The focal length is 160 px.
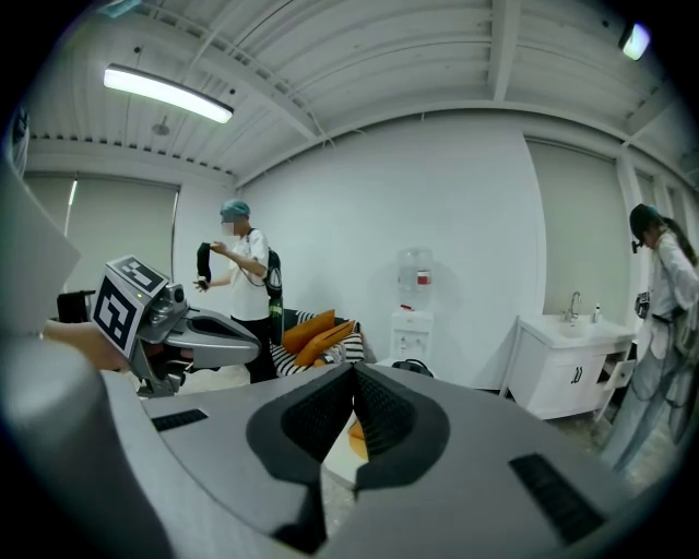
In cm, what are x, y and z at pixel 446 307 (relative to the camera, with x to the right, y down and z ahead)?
(76.7, 21.8, 124.3)

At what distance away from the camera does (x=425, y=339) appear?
3.461ft

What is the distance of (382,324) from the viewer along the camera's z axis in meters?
1.505

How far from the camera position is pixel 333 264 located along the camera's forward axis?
5.674 ft

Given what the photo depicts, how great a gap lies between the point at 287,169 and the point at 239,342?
267.1 centimetres

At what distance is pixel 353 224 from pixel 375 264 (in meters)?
0.474

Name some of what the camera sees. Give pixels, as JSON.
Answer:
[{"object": "backpack", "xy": [406, 366]}]

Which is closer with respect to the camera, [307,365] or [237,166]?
[307,365]

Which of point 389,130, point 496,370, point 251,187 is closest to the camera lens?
point 496,370

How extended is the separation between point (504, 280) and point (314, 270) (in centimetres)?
182.7

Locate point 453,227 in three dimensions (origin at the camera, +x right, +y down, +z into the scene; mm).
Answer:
(821, -433, 1186)

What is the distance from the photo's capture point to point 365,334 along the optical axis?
5.211 ft

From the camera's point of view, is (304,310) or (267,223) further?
(267,223)

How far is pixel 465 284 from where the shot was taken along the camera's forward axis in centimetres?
116.5

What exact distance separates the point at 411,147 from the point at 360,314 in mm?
1716

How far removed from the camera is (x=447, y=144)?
44.32 inches

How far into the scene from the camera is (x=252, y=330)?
1062 mm

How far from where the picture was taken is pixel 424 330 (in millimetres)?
1049
